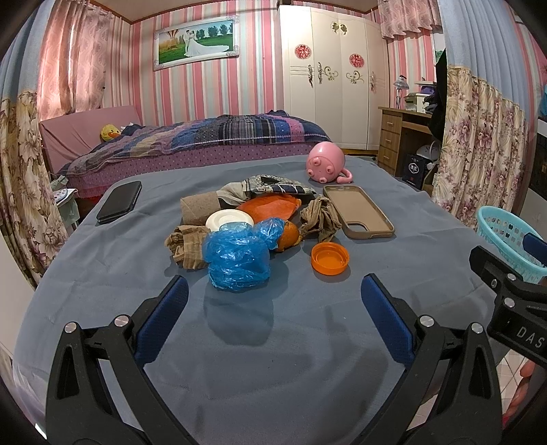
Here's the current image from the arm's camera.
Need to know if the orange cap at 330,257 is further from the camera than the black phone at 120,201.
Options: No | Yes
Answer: No
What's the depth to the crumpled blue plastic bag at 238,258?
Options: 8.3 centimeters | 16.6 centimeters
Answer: 16.6 centimeters
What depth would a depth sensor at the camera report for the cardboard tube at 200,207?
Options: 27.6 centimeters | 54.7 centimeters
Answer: 27.6 centimeters
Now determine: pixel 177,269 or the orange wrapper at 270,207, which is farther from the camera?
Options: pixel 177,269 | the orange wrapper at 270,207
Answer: the orange wrapper at 270,207
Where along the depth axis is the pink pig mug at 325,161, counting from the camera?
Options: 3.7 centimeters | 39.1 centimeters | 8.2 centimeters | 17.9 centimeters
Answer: 39.1 centimeters
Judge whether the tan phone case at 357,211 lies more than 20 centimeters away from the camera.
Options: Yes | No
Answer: Yes
